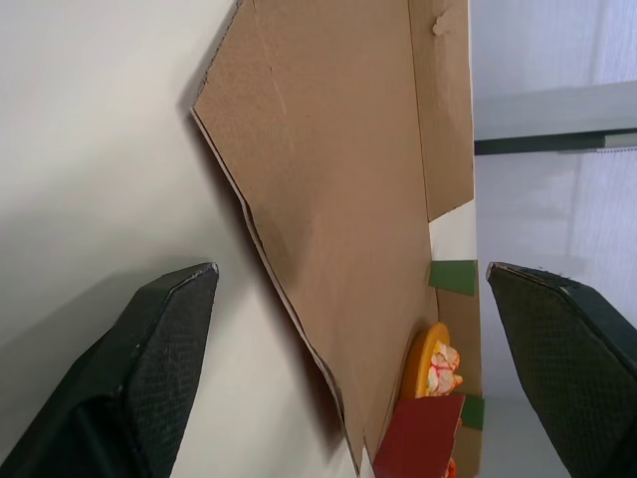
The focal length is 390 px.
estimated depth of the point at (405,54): 275 mm
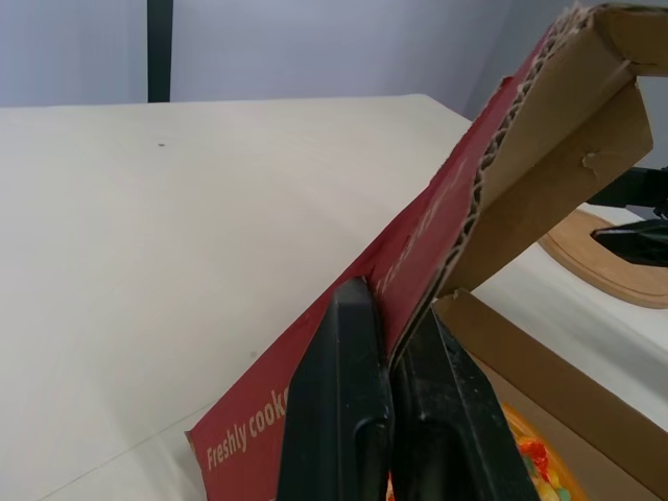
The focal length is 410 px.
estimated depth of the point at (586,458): 279 mm
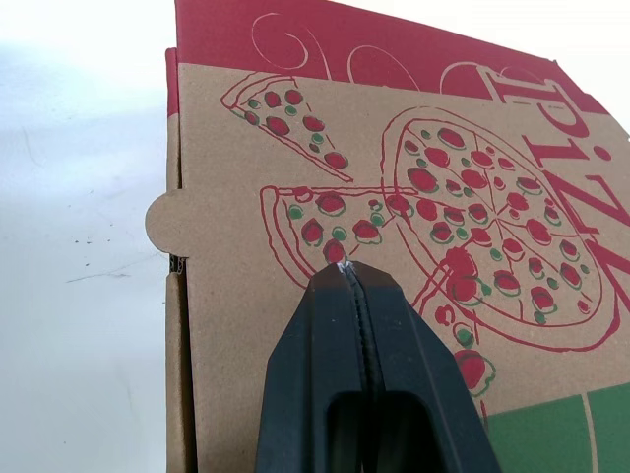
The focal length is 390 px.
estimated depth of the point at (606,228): 157 mm
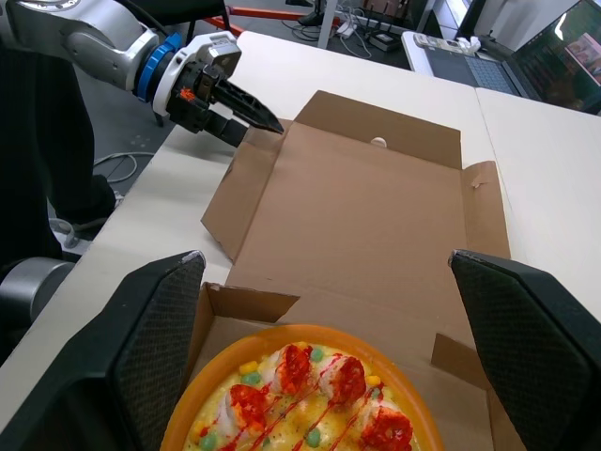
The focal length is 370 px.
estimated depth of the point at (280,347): 236 mm
